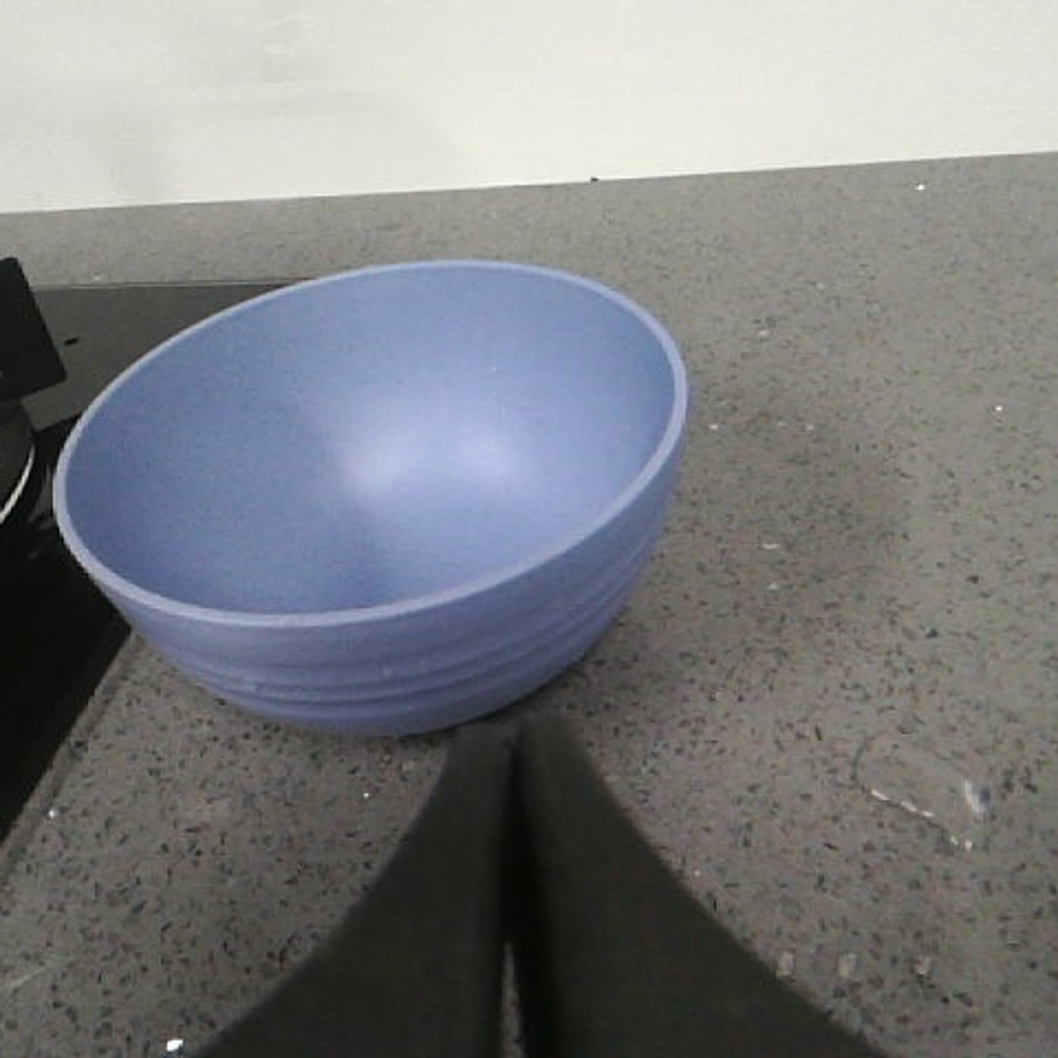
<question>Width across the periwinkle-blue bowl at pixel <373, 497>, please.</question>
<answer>13.5 centimeters.</answer>
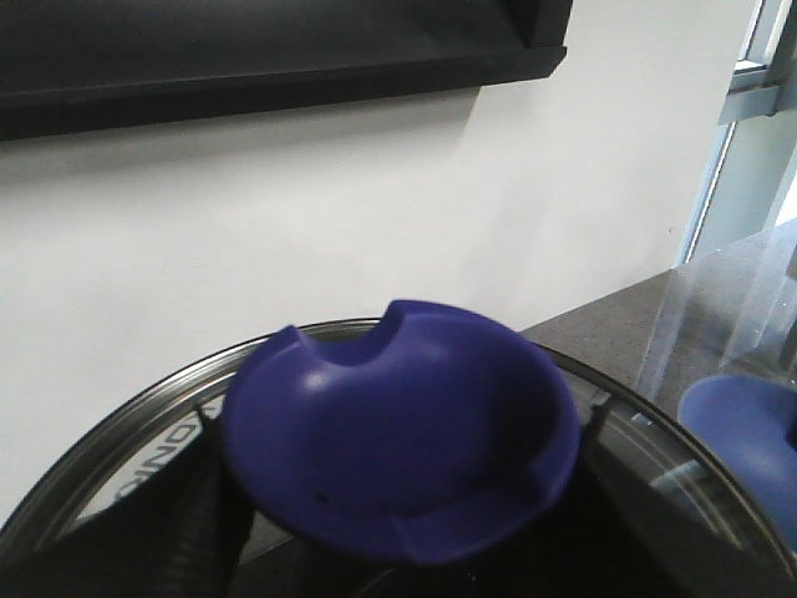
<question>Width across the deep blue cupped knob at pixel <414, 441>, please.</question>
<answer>5.5 centimeters.</answer>
